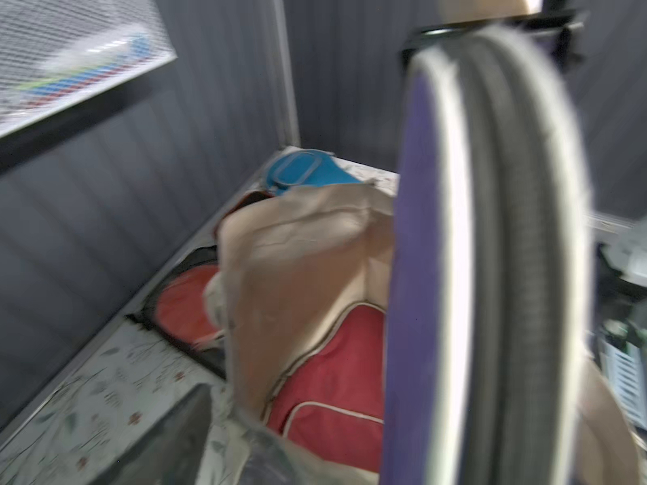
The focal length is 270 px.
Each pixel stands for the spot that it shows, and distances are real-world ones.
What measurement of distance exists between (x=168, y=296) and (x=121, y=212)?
16.4 centimetres

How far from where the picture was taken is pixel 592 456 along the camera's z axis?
219 millimetres

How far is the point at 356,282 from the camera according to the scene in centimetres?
43.7

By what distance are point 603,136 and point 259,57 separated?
77.3 centimetres

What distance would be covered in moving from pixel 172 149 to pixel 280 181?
0.787 ft

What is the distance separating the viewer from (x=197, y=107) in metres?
0.570

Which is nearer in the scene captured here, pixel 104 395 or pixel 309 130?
pixel 104 395

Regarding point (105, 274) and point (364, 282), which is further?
point (105, 274)

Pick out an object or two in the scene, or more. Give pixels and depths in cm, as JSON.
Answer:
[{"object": "blue cover", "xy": [303, 174], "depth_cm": 70.3}]

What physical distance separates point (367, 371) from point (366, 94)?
613mm

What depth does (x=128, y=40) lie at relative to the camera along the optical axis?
33.2cm

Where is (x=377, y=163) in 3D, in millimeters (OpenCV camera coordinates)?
(163, -223, 820)

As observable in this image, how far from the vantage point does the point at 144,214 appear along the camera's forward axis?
1.759 feet

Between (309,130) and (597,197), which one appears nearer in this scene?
(597,197)

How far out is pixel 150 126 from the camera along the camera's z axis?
0.497 m

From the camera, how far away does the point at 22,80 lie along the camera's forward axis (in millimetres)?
271

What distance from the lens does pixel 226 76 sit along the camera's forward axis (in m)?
0.612

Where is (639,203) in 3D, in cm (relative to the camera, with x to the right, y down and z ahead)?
(69.1, -8.1, 57.6)
